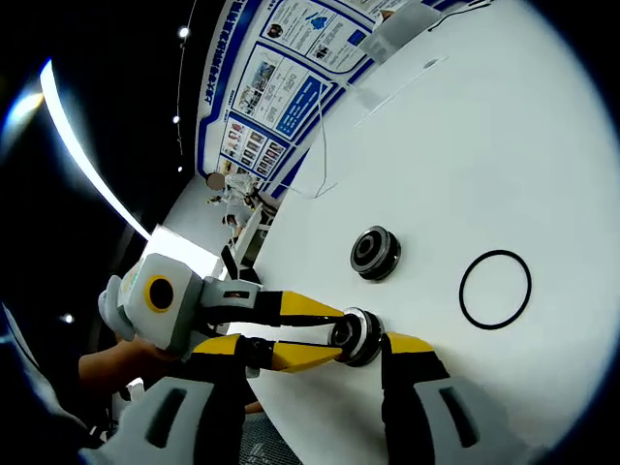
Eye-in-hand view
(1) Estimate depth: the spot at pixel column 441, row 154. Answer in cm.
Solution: 15.2
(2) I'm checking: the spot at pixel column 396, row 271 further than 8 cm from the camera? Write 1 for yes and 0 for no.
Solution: 1
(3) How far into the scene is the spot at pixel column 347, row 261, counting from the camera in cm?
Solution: 21.4
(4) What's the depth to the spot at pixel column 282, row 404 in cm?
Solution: 16.8
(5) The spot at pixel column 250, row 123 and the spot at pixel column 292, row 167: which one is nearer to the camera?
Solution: spot at pixel column 250, row 123
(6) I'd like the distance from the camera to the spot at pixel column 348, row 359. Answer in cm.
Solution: 11.7
